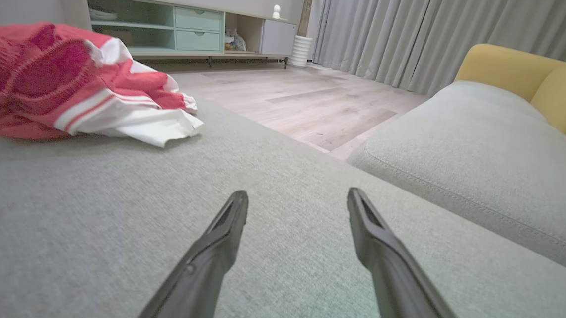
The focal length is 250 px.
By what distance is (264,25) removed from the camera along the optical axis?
2.482 meters

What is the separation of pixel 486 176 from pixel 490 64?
229.9 centimetres

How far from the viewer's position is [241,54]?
2.446m

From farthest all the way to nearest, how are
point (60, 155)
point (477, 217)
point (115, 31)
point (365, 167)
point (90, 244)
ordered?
point (115, 31) > point (365, 167) > point (477, 217) > point (60, 155) > point (90, 244)

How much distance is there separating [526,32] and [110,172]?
143.65 inches

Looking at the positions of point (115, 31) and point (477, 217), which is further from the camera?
point (115, 31)

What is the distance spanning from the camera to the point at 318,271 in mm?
147

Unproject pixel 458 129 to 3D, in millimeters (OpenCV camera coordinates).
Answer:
(421, -72, 572)

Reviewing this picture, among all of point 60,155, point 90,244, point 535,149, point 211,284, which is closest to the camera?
point 211,284

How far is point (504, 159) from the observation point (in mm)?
437

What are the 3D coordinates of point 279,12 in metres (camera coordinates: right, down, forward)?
(-0.035, -1.717, 2.993)

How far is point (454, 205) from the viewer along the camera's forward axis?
36.7cm

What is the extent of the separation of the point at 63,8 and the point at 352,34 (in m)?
3.060

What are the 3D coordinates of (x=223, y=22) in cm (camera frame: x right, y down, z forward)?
(-49.4, -112.9, 213.2)

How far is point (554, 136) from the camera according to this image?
2.396 feet

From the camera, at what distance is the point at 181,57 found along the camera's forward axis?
2.475m

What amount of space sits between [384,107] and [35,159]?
228.9 cm

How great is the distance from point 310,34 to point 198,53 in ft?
6.862

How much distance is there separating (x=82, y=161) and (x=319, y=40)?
3982mm

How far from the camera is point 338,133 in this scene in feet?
4.756

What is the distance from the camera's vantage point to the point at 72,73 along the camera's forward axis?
0.231 m

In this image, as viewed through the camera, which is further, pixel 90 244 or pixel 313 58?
pixel 313 58
